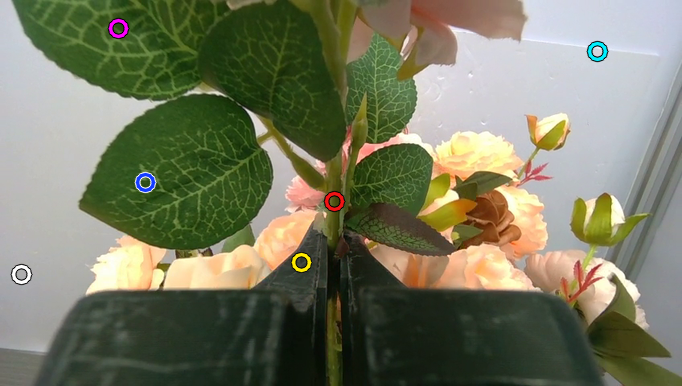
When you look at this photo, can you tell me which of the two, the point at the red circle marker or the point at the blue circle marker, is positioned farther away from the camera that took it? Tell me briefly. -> The point at the red circle marker is more distant.
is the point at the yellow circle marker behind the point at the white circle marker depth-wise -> No
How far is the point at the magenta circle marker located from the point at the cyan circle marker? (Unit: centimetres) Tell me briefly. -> Around 53.4 cm, point to point.
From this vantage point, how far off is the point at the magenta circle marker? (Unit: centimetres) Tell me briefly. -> It's about 7.0 cm away.
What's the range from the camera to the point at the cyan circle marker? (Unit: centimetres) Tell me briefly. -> 43.1 cm or so.
